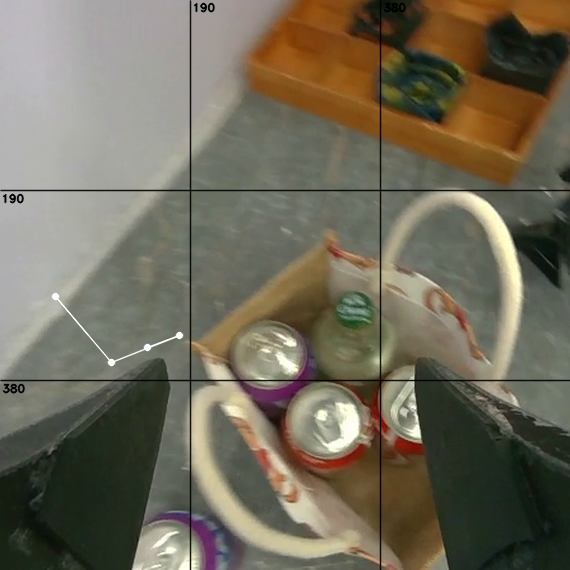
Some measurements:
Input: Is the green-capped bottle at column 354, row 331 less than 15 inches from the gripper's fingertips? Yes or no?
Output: Yes.
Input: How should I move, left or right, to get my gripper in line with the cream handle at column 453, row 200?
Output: right
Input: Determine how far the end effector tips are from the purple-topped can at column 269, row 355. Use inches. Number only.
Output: 8.9
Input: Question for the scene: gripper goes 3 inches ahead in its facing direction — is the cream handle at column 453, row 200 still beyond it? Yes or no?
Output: Yes.
